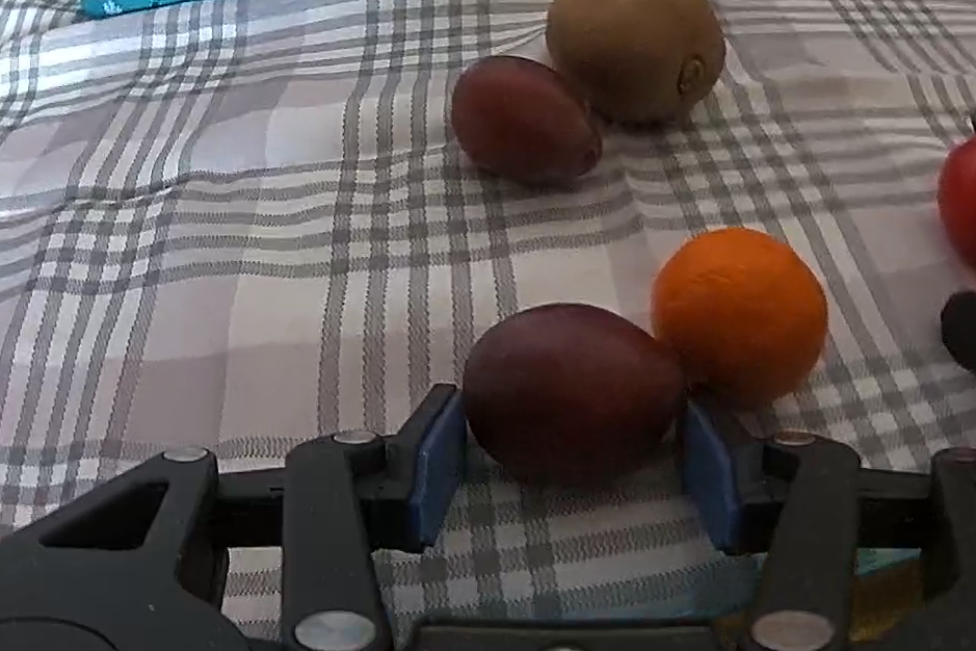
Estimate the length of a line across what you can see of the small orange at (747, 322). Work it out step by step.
True span ≈ 3.9 cm
Edges: (687, 241), (795, 386)
Span in the image = √((795 − 687)² + (386 − 241)²) = 181 px
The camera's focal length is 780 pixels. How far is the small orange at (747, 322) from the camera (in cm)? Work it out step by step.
Distance from the camera = focal length × true span / span in the image = 780 × 3.9 / 181 = 16.8 cm
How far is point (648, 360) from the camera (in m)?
0.140
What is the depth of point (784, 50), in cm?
27.8
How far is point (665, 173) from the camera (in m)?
0.229
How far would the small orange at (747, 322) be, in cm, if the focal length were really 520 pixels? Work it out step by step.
Distance from the camera = focal length × true span / span in the image = 520 × 3.9 / 181 = 11.2 cm
